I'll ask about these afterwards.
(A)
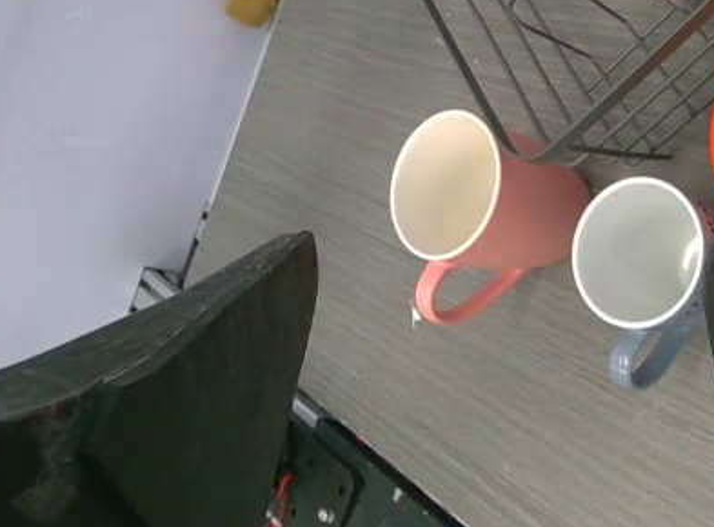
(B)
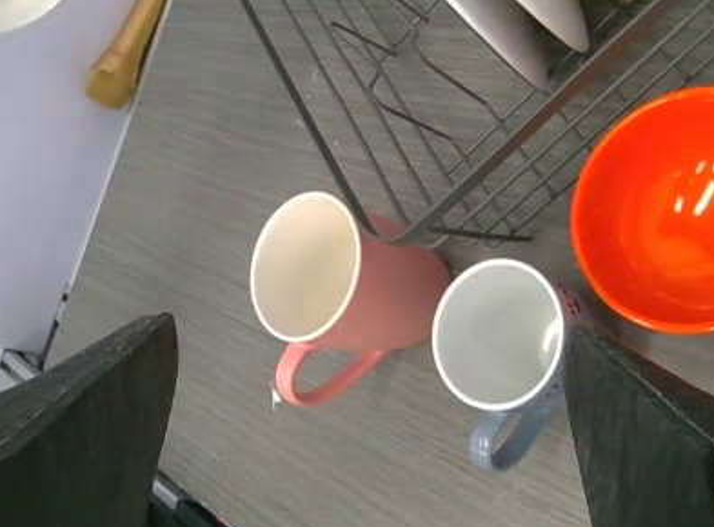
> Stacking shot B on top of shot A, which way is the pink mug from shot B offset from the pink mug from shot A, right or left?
Left.
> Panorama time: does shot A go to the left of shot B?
Yes.
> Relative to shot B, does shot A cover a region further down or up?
Down.
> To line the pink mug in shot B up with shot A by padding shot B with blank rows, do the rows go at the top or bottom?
Bottom.
